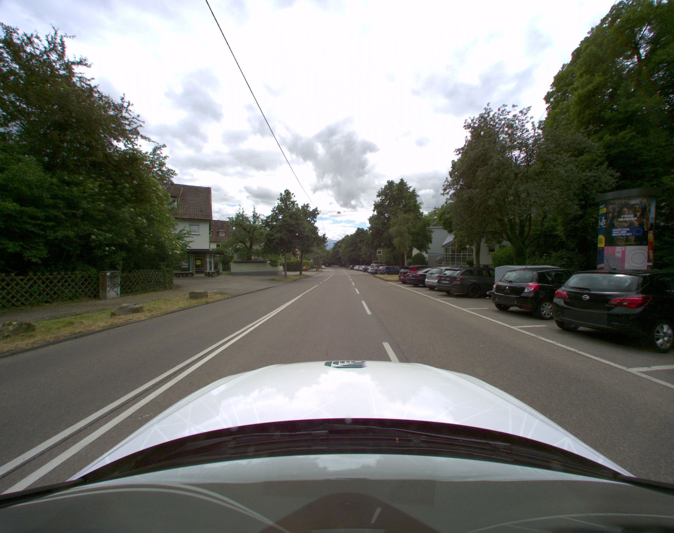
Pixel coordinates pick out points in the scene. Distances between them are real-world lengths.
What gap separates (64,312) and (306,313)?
7.53 metres

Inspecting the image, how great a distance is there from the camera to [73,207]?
32.6 ft

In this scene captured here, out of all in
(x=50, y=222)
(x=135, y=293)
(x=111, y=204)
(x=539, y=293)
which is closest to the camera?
(x=539, y=293)

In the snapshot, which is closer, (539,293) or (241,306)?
(539,293)

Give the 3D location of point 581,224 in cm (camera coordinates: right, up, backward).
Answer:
(1381, 228, -1455)

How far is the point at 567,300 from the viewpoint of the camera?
558cm

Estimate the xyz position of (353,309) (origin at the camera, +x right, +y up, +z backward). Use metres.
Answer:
(0.42, -1.53, -8.77)

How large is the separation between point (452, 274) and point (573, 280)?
611 cm

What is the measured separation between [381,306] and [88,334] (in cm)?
821

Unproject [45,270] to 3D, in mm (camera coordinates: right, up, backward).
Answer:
(-10761, -186, -9167)

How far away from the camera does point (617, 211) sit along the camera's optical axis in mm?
9183

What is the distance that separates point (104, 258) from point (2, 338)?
7.38 meters

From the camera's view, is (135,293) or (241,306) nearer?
(241,306)

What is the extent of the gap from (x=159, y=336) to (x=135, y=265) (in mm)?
10706

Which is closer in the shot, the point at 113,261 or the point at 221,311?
the point at 221,311

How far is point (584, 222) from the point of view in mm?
14617

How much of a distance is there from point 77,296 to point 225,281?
13.8m

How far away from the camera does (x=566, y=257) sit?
17.5 m

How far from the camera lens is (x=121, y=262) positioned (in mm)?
11367

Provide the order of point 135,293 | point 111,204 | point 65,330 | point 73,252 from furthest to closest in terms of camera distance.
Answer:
point 135,293 → point 111,204 → point 73,252 → point 65,330

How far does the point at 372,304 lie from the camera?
9.84m

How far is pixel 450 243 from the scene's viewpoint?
44639 mm

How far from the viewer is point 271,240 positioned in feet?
89.1
